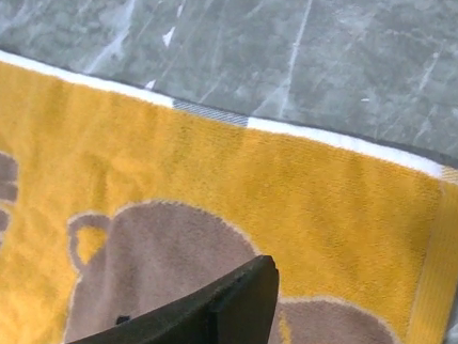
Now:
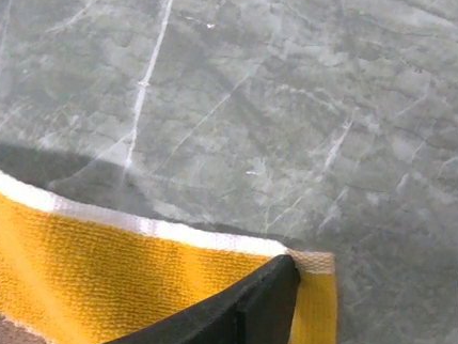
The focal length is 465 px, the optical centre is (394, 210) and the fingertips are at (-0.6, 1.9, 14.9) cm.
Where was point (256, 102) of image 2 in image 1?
[369, 46]
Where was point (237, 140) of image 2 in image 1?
[356, 76]
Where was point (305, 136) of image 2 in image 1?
[405, 67]
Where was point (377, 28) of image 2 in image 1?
out of view
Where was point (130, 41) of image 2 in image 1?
[289, 16]
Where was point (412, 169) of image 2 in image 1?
out of view
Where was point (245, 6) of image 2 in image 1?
out of view
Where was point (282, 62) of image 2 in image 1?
[388, 13]
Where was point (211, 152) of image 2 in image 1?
[338, 87]
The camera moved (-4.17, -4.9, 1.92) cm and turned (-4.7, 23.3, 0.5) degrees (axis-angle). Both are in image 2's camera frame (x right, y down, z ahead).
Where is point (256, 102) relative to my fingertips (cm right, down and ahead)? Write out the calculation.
In image 1: (369, 46)
Lens distortion: small
Without the rotation = (369, 46) rotated by (4.7, -23.3, -0.5) degrees = (156, -20)
Shift in y = -20 - 102 = -122 px
Pixels from centre = -20 - 210 = -230 px
Depth = (focal length * move down - pixels from centre * move ahead) / shift = (465 * (-4.9) - (-230) * 1.92) / (-122) = (-2278.5 - (-441.6)) / (-122) = -1836.9 / (-122) = 15.1 cm
Right of the camera = (x - centre x) * depth / focal length = (256 - 394) * 15.1 / 465 = -4.5 cm
Down from the camera = (y - centre y) * depth / focal length = (102 - 210) * 15.1 / 465 = -3.5 cm
Offset = (right, down, depth) - fingertips = (-4.5, -3.5, 15.1) - (-0.6, 1.9, 14.9) = (-3.9, -5.4, 0.2) cm
Between the fingers? no
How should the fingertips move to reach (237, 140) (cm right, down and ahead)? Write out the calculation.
In image 1: (356, 76)
Lens distortion: small
Without the rotation = (356, 76) rotated by (4.7, -23.3, -0.5) degrees = (141, 14)
Shift in y = 14 - 140 = -126 px
Pixels from centre = 14 - 210 = -196 px
Depth = (focal length * move down - pixels from centre * move ahead) / shift = (465 * (-4.9) - (-196) * 1.92) / (-126) = (-2278.5 - (-376.32)) / (-126) = -1902.18 / (-126) = 15.1 cm
Right of the camera = (x - centre x) * depth / focal length = (237 - 394) * 15.1 / 465 = -5.1 cm
Down from the camera = (y - centre y) * depth / focal length = (140 - 210) * 15.1 / 465 = -2.3 cm
Offset = (right, down, depth) - fingertips = (-5.1, -2.3, 15.1) - (-0.6, 1.9, 14.9) = (-4.5, -4.2, 0.2) cm
Between the fingers? no
